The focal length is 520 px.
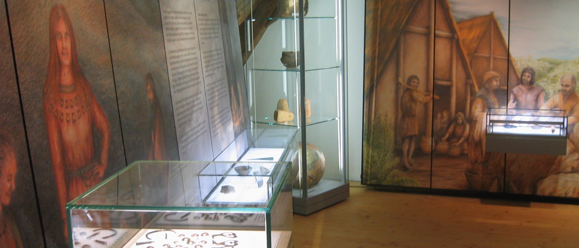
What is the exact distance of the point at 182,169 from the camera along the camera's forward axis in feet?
6.25

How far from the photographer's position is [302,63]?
158 inches

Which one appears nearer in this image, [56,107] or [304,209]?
[56,107]

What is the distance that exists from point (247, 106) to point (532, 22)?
7.78 feet

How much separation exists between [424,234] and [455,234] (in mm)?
227

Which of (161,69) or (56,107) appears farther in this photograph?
(161,69)

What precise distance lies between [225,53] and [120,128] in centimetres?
151

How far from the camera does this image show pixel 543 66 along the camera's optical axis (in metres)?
4.22

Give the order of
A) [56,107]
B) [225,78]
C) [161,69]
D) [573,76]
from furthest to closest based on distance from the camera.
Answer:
1. [573,76]
2. [225,78]
3. [161,69]
4. [56,107]

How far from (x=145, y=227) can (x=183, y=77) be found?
4.55ft

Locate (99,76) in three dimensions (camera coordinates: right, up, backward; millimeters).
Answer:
(-720, 180, -1979)

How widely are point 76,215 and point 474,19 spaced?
3737mm

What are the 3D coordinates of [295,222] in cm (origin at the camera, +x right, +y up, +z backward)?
(5, -78, -415)

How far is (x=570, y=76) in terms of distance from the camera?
4.18m

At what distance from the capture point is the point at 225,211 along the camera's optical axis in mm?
1439

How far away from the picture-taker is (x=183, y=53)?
111 inches

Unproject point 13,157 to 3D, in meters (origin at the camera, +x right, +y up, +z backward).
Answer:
(-0.81, -0.10, -1.54)

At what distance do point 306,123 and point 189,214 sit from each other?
110 inches

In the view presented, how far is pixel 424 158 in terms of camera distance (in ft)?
15.3

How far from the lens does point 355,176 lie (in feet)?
16.9

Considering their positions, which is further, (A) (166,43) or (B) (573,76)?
(B) (573,76)

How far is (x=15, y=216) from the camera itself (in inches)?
61.0

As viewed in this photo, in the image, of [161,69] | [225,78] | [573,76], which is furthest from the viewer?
[573,76]
